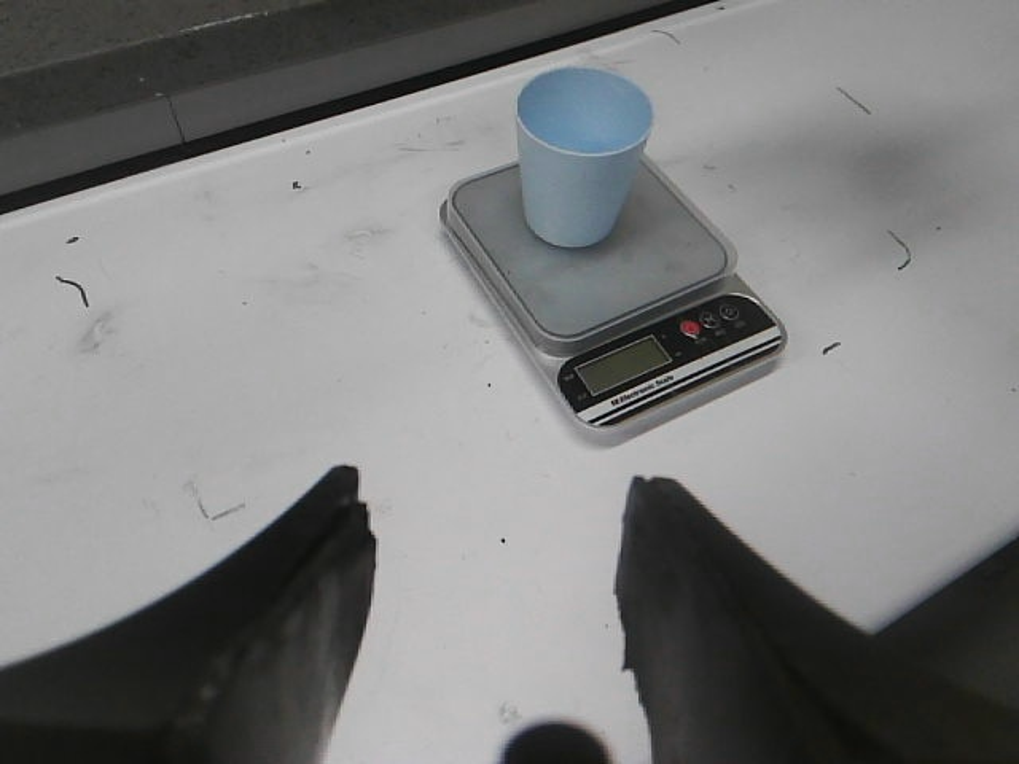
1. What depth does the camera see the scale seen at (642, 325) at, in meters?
0.461 m.
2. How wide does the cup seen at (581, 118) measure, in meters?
0.063 m.
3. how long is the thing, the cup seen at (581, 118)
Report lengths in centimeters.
10.0 cm.
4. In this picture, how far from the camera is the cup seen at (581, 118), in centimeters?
45.8 cm.
